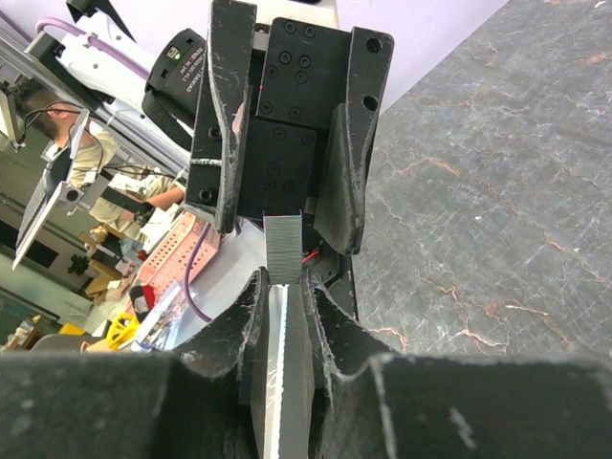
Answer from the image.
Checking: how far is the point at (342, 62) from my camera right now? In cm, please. 20.5 cm
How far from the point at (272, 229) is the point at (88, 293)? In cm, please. 594.9 cm
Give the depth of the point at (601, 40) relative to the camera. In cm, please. 43.1 cm
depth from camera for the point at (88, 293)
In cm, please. 529.1 cm
